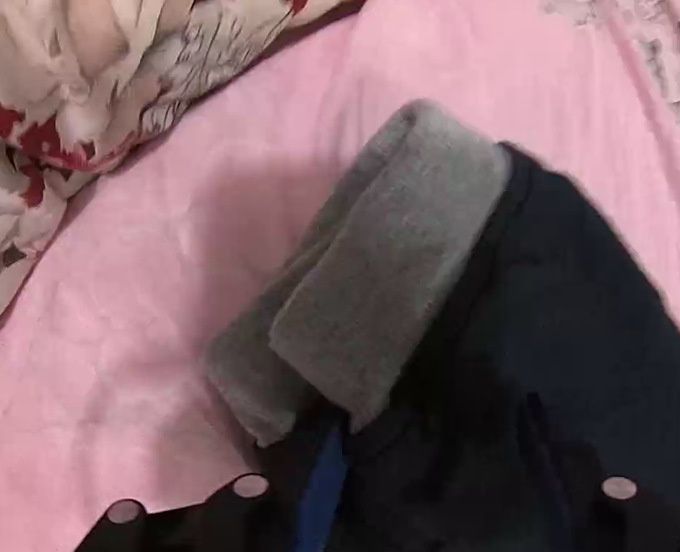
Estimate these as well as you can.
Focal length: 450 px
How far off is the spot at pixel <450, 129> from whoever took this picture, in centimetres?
14.1 cm

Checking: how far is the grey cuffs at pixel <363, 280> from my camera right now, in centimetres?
12.5 cm

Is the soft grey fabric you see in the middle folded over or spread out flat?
The grey fabric is folded over.

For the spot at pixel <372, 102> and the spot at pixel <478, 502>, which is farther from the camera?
the spot at pixel <372, 102>

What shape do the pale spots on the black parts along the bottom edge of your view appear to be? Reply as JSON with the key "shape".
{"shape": "oval"}

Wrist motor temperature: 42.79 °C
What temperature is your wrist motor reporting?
42.79 °C

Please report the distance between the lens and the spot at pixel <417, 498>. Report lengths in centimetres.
11.7 cm

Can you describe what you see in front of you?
A dark piece of clothing with a soft grey fleecy part lies on a pink sheet. Crumpled cream fabric with red and dark patterning is in the top left corner. Black parts with pale spots, likely from your gripper, show along the bottom edge.

